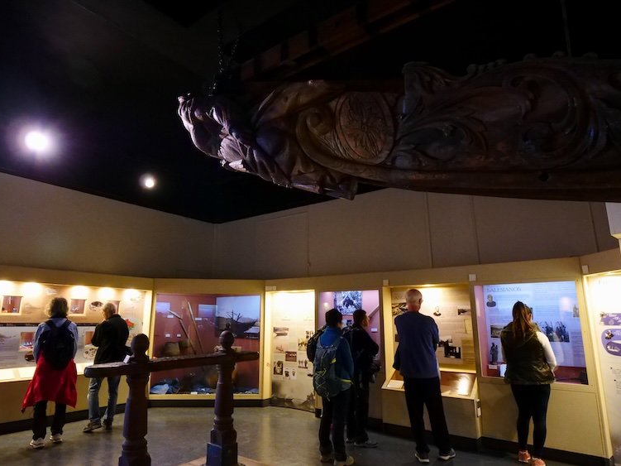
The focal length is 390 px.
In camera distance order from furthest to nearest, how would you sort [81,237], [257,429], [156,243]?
[156,243] → [81,237] → [257,429]

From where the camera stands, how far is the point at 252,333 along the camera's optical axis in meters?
6.73

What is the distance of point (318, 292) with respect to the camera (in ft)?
20.4

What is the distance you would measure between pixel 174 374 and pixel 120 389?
92 cm

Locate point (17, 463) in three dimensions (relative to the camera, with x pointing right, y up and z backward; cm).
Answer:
(-296, -233, -377)

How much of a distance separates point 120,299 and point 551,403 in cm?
599

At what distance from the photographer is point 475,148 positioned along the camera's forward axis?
0.62m

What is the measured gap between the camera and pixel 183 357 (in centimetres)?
230

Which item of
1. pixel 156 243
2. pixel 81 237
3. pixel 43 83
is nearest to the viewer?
pixel 43 83

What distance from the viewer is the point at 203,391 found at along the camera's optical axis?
21.0ft

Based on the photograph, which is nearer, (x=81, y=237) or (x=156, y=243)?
(x=81, y=237)

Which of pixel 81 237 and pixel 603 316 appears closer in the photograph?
pixel 603 316

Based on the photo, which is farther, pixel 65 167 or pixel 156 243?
pixel 156 243

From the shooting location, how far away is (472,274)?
4977 millimetres

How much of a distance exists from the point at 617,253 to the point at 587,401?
1549 mm

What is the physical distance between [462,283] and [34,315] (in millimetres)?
5886

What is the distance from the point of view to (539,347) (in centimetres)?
406

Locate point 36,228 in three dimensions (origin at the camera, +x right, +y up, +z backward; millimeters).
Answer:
(-4154, 62, -5671)

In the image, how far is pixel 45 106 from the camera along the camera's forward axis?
4562 mm

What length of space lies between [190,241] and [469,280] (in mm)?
5454

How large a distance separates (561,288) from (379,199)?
2.93 metres

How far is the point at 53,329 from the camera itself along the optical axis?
4.42 meters

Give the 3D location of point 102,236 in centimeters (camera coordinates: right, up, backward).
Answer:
(-359, -6, -650)
